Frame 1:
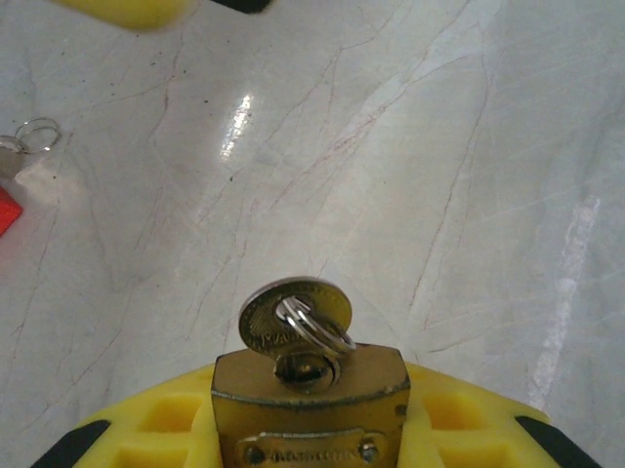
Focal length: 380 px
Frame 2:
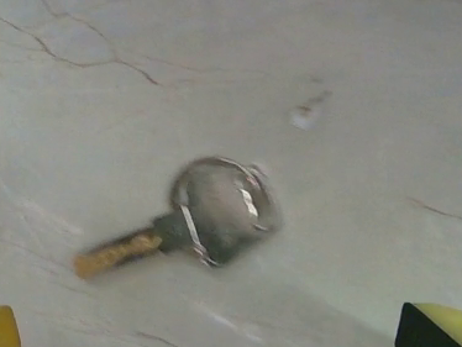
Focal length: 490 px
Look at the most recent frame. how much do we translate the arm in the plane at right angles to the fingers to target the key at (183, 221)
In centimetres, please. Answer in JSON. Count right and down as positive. {"right_cm": -0.6, "down_cm": -0.1}
